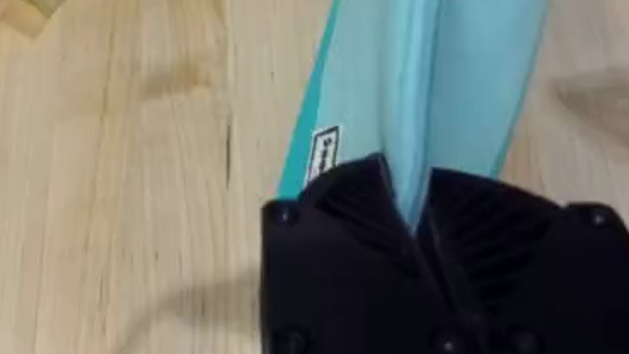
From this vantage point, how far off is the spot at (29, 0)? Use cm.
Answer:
30.7
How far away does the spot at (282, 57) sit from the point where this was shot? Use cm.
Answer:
30.1
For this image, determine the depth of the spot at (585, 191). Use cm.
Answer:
27.0
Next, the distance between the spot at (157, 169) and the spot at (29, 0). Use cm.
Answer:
11.6
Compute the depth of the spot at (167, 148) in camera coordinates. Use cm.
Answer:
29.6
